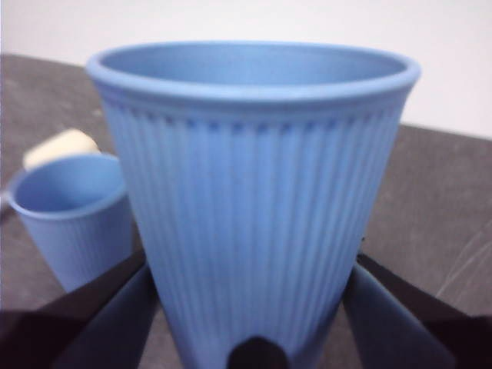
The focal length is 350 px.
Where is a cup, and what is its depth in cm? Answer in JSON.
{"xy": [254, 200], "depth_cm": 6.4}
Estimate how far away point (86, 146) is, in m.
0.42
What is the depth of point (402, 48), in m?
0.58
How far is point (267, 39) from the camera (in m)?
0.63
